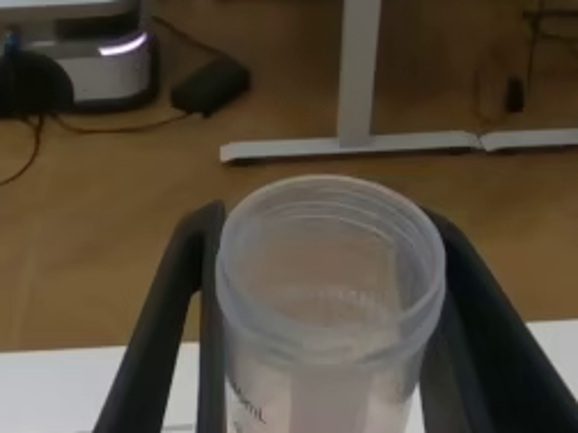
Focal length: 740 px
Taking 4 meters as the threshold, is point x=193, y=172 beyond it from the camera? no
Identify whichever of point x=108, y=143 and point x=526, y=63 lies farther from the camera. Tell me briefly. I'd go with point x=526, y=63.
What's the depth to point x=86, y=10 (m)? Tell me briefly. It's roughly 1.69 meters from the lens.
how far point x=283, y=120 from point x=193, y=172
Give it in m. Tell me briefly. About 0.30 meters.
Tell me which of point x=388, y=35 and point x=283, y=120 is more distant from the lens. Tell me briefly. The more distant is point x=388, y=35.
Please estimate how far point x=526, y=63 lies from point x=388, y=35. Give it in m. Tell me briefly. 0.39 meters or so.
